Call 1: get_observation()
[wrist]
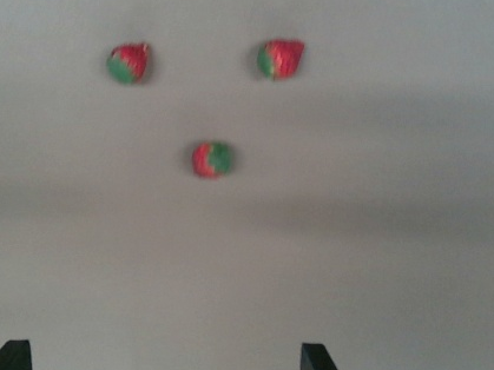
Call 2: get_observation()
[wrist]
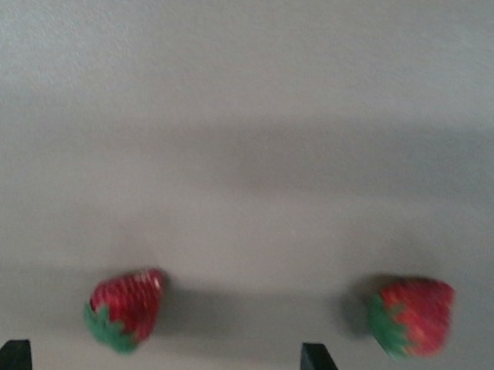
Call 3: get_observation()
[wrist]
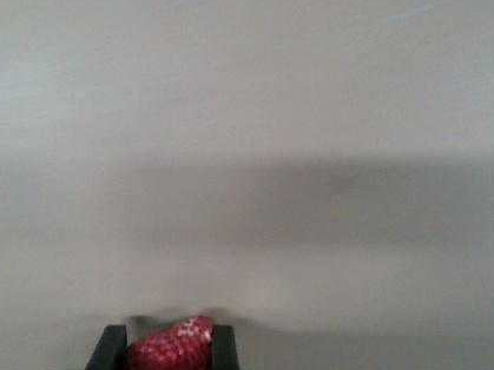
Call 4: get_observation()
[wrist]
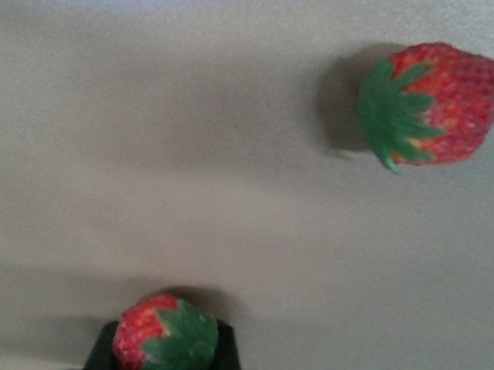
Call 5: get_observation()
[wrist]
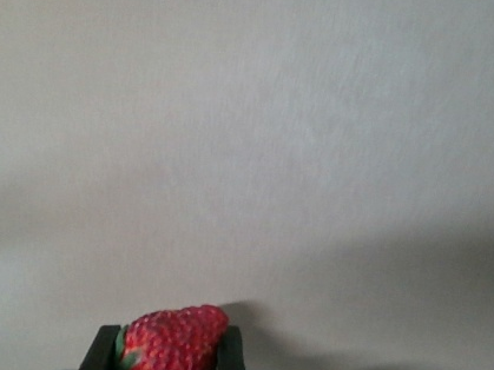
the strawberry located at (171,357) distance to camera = 13 centimeters
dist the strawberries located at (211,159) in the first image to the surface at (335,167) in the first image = 11 centimeters
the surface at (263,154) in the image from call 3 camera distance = 16 centimeters
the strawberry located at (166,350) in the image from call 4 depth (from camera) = 13 centimeters
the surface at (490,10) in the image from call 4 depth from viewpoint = 13 centimeters
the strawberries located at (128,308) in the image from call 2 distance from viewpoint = 18 centimeters
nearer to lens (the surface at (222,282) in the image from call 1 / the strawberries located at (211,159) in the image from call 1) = the strawberries located at (211,159) in the image from call 1
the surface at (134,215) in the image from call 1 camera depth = 42 centimeters
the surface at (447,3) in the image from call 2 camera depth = 18 centimeters
